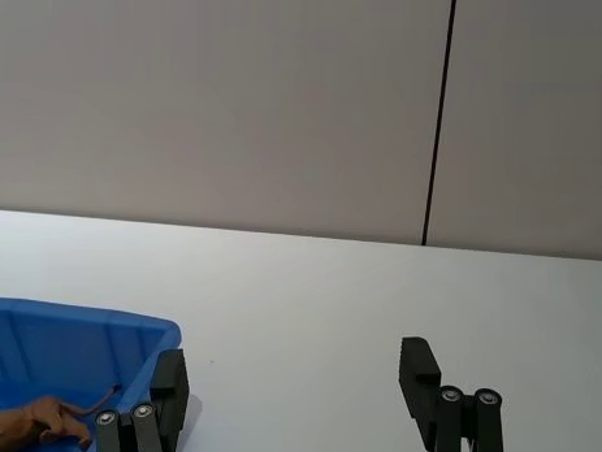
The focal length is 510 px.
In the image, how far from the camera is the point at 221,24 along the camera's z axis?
19.62 inches

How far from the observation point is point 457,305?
480 millimetres

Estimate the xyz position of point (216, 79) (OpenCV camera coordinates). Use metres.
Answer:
(-0.087, -0.151, 0.525)

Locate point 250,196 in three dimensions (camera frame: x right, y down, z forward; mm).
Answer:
(-58, -33, 583)

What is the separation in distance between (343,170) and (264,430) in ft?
0.964

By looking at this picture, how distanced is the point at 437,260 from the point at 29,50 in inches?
19.30

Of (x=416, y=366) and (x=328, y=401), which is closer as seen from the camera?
(x=416, y=366)

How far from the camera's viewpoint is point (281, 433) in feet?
1.148

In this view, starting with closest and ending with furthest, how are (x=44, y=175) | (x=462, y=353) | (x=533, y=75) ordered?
(x=462, y=353) < (x=533, y=75) < (x=44, y=175)

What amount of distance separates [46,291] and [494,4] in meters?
0.494

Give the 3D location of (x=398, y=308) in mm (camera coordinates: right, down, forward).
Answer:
(89, 76, 475)

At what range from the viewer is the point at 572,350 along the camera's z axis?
0.432m

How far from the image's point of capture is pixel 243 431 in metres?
0.349

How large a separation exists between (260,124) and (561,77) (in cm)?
29.0

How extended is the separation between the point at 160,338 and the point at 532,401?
27.2 centimetres

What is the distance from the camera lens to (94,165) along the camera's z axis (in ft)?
1.939

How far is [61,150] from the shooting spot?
0.588 metres

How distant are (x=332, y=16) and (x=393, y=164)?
6.31 inches

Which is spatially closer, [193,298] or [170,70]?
[193,298]

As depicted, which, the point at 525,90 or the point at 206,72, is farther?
the point at 206,72

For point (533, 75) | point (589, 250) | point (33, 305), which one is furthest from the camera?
point (589, 250)

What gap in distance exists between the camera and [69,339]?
343 mm

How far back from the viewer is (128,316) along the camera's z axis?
0.335m
